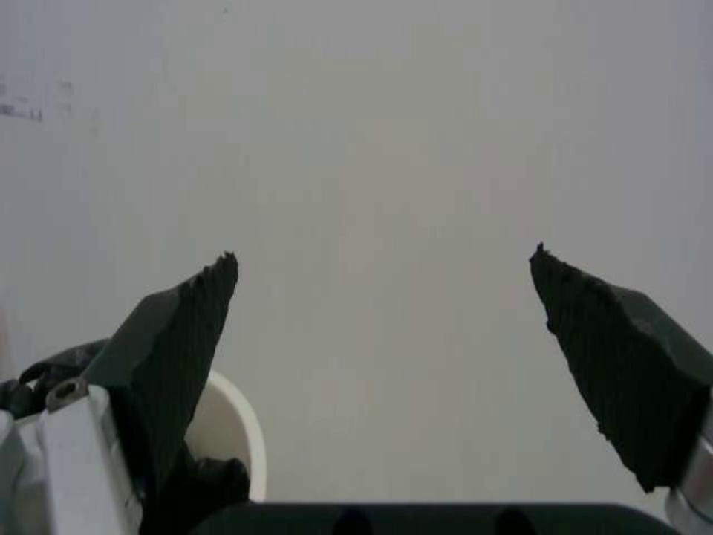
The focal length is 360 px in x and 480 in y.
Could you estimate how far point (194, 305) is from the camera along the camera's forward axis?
92 mm

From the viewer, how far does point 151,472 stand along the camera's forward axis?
0.07 metres

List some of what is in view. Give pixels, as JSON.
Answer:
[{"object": "wall", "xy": [385, 257]}]

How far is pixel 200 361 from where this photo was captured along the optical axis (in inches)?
3.73
